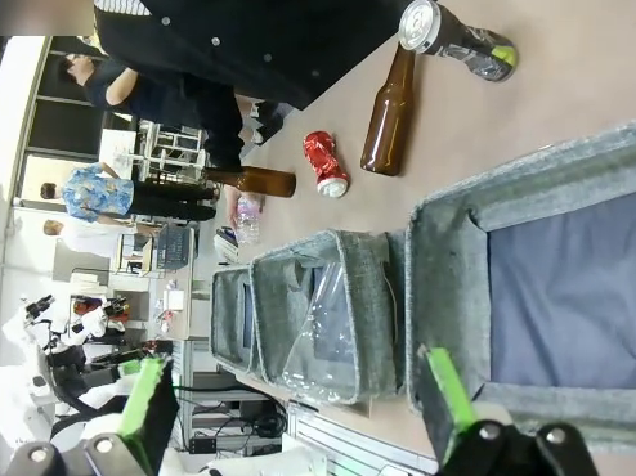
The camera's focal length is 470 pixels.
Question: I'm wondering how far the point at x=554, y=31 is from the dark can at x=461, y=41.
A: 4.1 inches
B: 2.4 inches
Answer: A: 4.1 inches

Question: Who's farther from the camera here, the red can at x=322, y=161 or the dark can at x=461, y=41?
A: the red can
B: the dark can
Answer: A: the red can

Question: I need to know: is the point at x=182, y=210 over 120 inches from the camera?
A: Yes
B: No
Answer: A: Yes

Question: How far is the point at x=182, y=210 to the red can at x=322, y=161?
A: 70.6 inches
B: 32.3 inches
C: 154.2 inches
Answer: C: 154.2 inches

